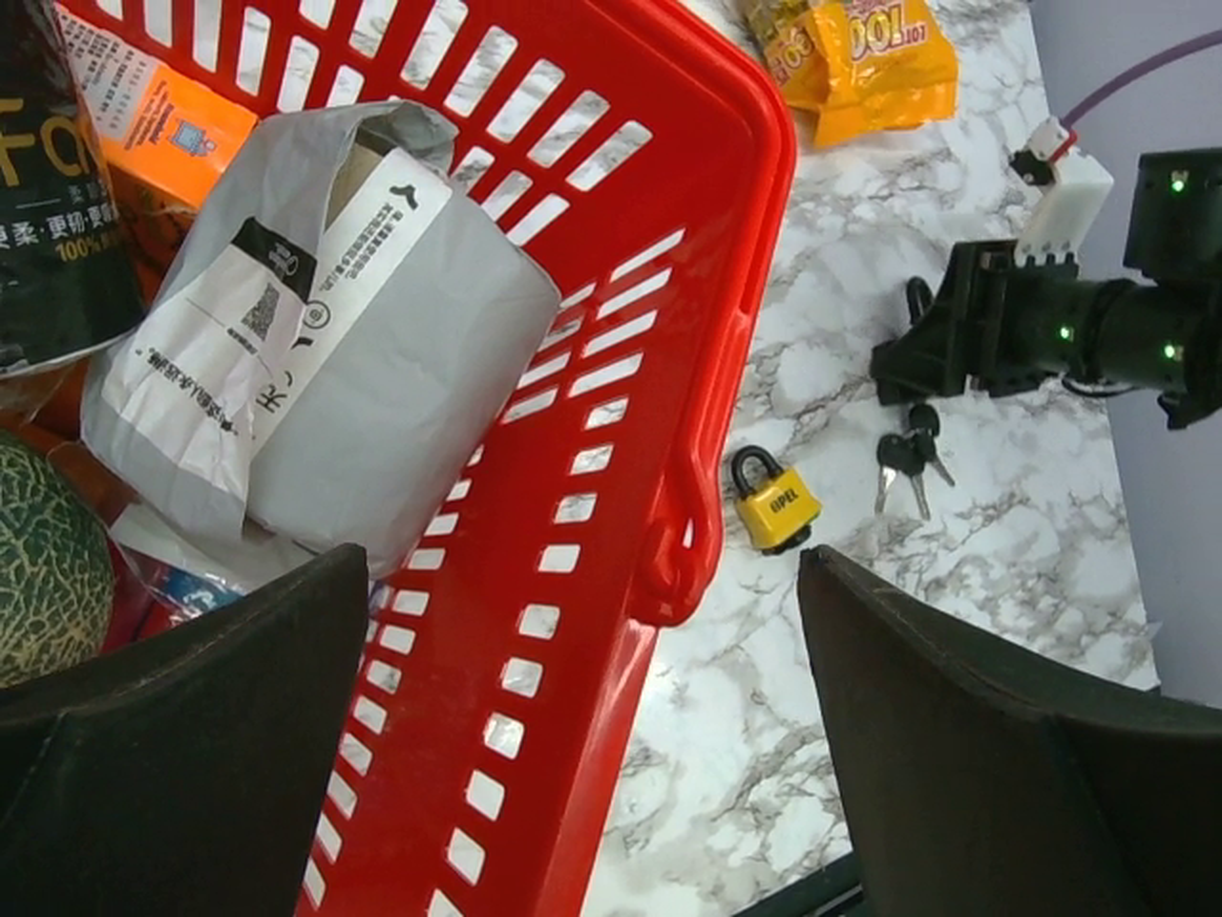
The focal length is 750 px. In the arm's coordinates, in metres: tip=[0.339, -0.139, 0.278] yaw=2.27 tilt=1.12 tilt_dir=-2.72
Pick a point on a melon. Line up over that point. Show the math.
Melon: pixel (58, 574)
Spot straight below the gripper: (349, 584)
Gap right in the picture: about -0.101 m
Gap up in the picture: about -0.001 m
Picture right, in the arm's axes = (cos(yaw), sin(yaw)) = (cos(2.27), sin(2.27)) = (-0.644, 0.765)
Picture up, in the arm's axes = (-sin(yaw), cos(yaw)) = (-0.765, -0.644)
Move = gap right * picture right + gap up * picture up = -0.101 * (-0.644, 0.765) + (-0.001) * (-0.765, -0.644) = (0.066, -0.077) m
Target = tip + move = (0.339, -0.139) + (0.066, -0.077) = (0.405, -0.216) m
Distance to move = sqrt(0.066^2 + (-0.077)^2) = 0.101 m
Lined up before moving (within 0.02 m)? 0.101 >= 0.02, so no
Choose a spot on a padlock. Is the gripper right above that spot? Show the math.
Padlock: pixel (778, 511)
Spot straight below the gripper: (349, 584)
Gap right in the picture: about 0.255 m
Gap up in the picture: about 0.047 m
Picture right, in the arm's axes = (cos(yaw), sin(yaw)) = (cos(2.27), sin(2.27)) = (-0.644, 0.765)
Picture up, in the arm's axes = (-sin(yaw), cos(yaw)) = (-0.765, -0.644)
Move = gap right * picture right + gap up * picture up = 0.255 * (-0.644, 0.765) + 0.047 * (-0.765, -0.644) = (-0.200, 0.165) m
Target = tip + move = (0.339, -0.139) + (-0.200, 0.165) = (0.139, 0.026) m
Distance to move = sqrt((-0.200)^2 + 0.165^2) = 0.259 m
Lined up (within 0.02 m)? 0.259 >= 0.02, so no
